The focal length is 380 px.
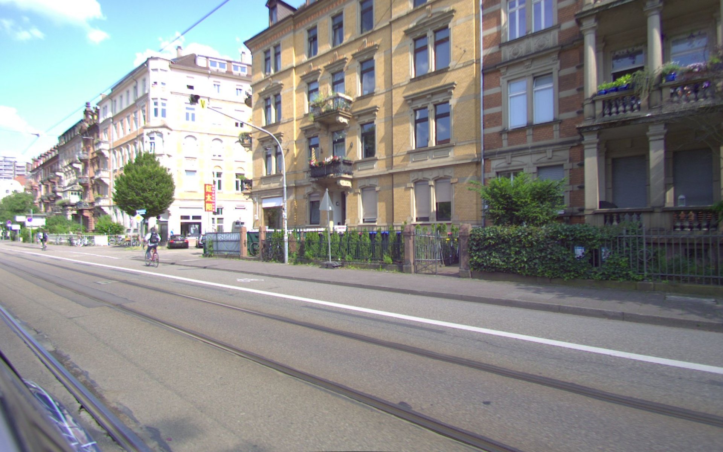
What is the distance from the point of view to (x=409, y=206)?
762 inches

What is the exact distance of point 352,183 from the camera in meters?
22.2

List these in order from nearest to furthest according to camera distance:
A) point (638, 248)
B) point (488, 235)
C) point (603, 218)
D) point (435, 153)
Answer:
point (638, 248) → point (488, 235) → point (603, 218) → point (435, 153)

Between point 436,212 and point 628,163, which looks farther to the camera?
point 436,212

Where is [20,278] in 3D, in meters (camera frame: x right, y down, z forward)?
(-12.44, 1.93, 13.95)

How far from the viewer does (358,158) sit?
21960 millimetres

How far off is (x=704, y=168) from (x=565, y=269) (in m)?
7.24

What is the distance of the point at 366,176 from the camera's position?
69.6 feet

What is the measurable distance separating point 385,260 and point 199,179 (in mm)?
35875

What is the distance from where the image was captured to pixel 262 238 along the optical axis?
58.5ft

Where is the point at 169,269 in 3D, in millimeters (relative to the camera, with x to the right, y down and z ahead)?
(-8465, 1984, 17034)

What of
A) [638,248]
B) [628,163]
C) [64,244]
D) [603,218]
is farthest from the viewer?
[64,244]

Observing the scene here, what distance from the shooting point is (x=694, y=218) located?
1207 centimetres

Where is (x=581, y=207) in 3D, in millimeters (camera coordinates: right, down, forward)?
(8597, -638, 14287)

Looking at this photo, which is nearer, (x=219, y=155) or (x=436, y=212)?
(x=436, y=212)

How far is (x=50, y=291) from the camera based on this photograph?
33.9ft

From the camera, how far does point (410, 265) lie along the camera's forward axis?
482 inches

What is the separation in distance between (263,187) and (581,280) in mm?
22722

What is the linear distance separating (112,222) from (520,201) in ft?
178

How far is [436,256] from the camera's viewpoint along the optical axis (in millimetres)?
11692

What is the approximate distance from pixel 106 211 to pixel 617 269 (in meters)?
58.6

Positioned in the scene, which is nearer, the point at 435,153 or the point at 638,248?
the point at 638,248

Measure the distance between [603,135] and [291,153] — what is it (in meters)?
18.2
